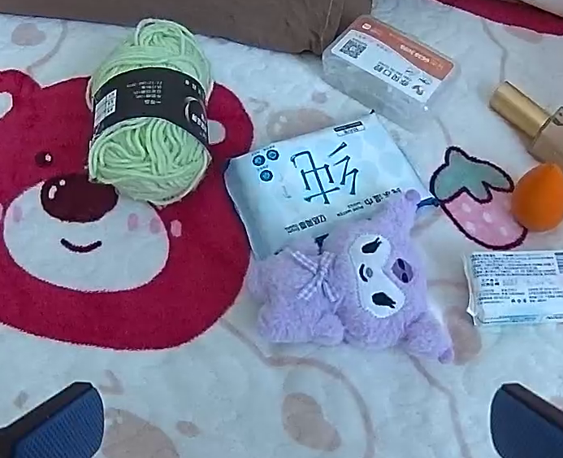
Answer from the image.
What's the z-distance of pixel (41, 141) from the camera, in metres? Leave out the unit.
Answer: 0.419
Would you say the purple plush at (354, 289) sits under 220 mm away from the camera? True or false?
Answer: false
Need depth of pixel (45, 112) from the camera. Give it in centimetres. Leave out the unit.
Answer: 43.4
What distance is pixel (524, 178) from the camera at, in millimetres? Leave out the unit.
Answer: 381
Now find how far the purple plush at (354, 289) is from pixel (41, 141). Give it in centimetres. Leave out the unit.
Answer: 25.3
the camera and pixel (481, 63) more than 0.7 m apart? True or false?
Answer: false
